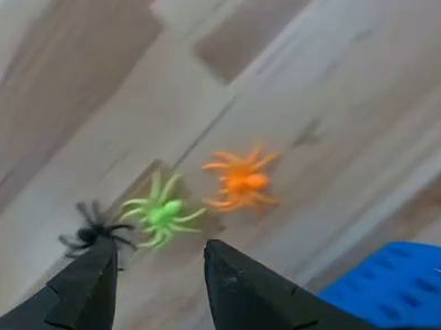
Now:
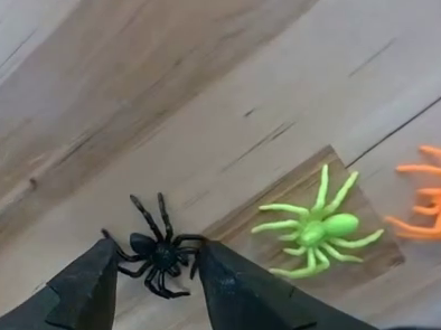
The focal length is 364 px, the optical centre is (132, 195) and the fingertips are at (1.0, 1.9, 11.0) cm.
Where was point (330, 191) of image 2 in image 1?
[162, 187]
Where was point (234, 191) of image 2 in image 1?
[108, 195]
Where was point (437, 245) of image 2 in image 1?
[241, 214]
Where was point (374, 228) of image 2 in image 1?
[198, 207]
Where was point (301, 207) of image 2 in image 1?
[144, 199]
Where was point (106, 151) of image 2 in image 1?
[23, 180]
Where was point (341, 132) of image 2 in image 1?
[162, 150]
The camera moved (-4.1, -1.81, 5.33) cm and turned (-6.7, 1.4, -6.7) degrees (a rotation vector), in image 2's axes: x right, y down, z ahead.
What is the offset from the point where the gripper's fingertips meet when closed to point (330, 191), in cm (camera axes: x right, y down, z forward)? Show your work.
Same point in image 1: (162, 187)
Lens distortion: small
Corrected for the turn = (162, 187) rotated by (6.7, -1.4, 6.7) degrees = (157, 147)
Shift in x = 157 - 330 = -173 px
Pixels from centre = 157 - 132 = 25 px
Depth = (focal length · move right - pixels from centre · move ahead) / shift = (364 · (-4.1) - 25 · 5.33) / (-173) = (-1492.4 - 133.25) / (-173) = -1625.65 / (-173) = 9.4 cm
Right of the camera = (x - centre x) · depth / focal length = (330 - 132) · 9.4 / 364 = 5.1 cm
Down from the camera = (y - centre y) · depth / focal length = (191 - 195) · 9.4 / 364 = -0.1 cm
From the fingertips = (right, down, depth) - fingertips = (5.1, -0.1, 9.4) - (1.0, 1.9, 11.0) = (4.1, -2.0, -1.6) cm
Would closing now pinch that exact spot? no
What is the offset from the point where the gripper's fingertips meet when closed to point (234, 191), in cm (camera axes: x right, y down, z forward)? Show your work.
Same point in image 1: (108, 195)
Lens distortion: small
Corrected for the turn = (108, 195) rotated by (6.7, -1.4, 6.7) degrees = (102, 149)
Shift in x = 102 - 234 = -132 px
Pixels from centre = 102 - 132 = -30 px
Depth = (focal length · move right - pixels from centre · move ahead) / shift = (364 · (-4.1) - (-30) · 5.33) / (-132) = (-1492.4 - (-159.9)) / (-132) = -1332.5 / (-132) = 10.1 cm
Right of the camera = (x - centre x) · depth / focal length = (234 - 132) · 10.1 / 364 = 2.8 cm
Down from the camera = (y - centre y) · depth / focal length = (191 - 195) · 10.1 / 364 = -0.1 cm
From the fingertips = (right, down, depth) - fingertips = (2.8, -0.1, 10.1) - (1.0, 1.9, 11.0) = (1.8, -2.0, -0.9) cm
Would closing now pinch that exact spot? no
